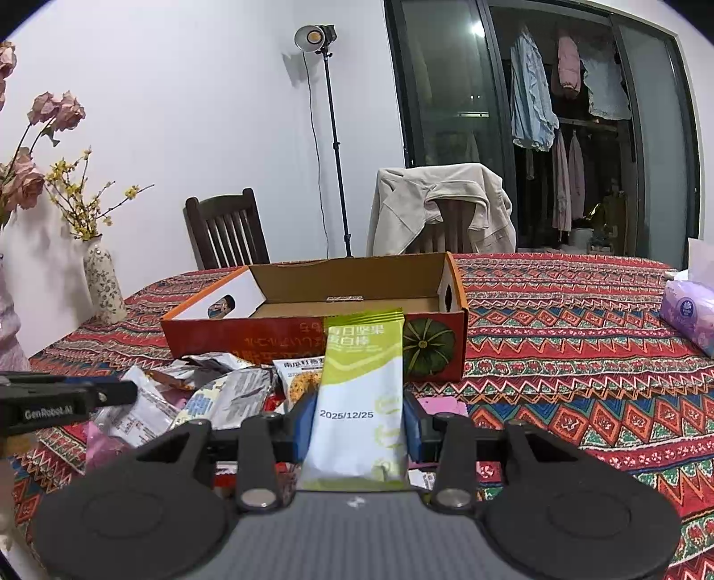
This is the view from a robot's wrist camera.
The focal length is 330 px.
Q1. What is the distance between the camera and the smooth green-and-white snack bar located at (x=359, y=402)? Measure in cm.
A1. 13 centimetres

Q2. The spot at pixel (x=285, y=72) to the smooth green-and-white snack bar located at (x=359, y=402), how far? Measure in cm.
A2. 202 centimetres

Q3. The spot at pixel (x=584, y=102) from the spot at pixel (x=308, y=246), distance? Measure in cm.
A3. 279 centimetres

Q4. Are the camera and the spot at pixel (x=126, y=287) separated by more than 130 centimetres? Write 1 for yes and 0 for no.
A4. 0

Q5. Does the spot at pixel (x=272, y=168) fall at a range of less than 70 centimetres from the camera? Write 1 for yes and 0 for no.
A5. 0

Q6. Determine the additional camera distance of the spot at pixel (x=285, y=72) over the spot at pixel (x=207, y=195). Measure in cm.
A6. 43 centimetres

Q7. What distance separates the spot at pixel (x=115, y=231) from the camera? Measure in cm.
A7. 69 centimetres

